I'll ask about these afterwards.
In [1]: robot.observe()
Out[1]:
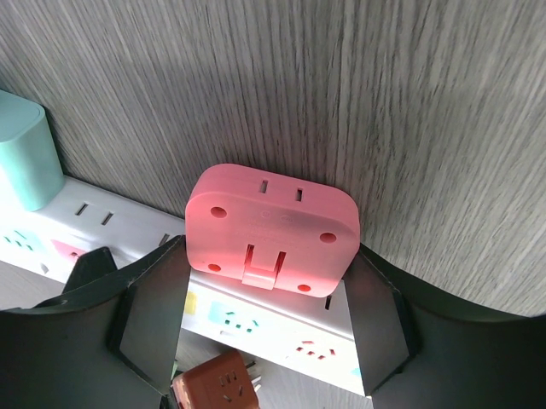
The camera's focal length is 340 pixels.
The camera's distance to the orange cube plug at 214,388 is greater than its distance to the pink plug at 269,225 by 7 inches.
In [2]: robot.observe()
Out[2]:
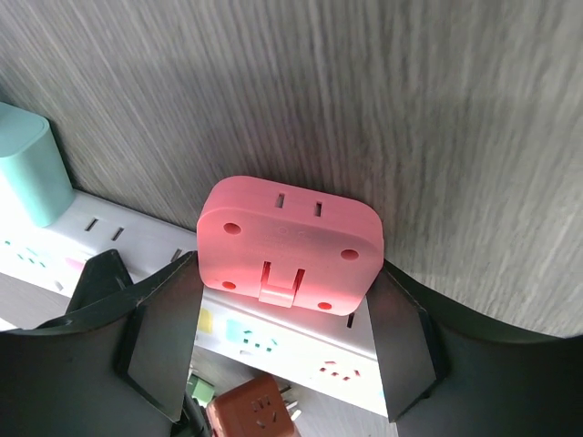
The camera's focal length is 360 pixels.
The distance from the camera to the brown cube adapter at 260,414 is 12 inches.
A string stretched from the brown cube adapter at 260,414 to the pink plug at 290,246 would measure 10 inches.
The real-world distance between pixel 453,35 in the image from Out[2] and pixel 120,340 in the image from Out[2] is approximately 4 inches.
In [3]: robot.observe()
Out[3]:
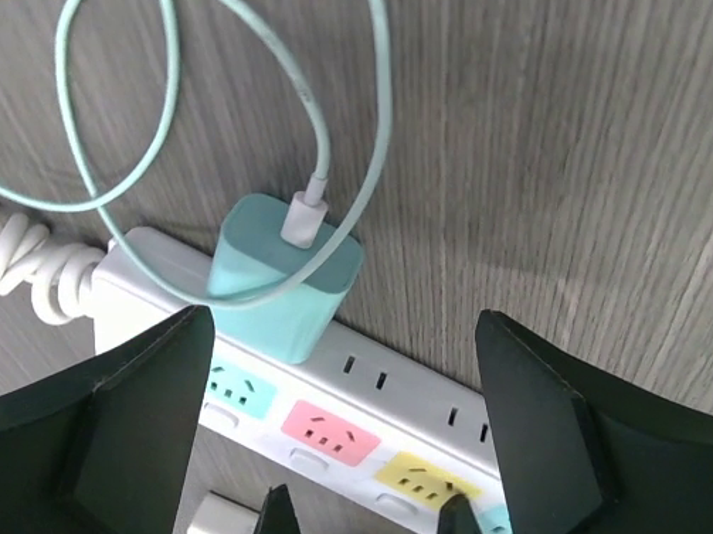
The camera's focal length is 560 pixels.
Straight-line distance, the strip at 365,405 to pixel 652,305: 4 inches.
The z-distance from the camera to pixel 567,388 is 4 inches.
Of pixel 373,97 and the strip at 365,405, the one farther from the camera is the strip at 365,405.
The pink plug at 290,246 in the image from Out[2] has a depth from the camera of 5 inches.
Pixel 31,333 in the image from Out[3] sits 13 inches from the camera.
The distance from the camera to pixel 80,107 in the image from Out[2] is 5 inches.
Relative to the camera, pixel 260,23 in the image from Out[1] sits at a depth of 3 inches.
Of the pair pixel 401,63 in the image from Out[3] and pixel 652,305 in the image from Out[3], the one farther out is pixel 652,305 in the image from Out[3].
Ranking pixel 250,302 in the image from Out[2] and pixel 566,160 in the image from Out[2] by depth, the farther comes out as pixel 250,302 in the image from Out[2].
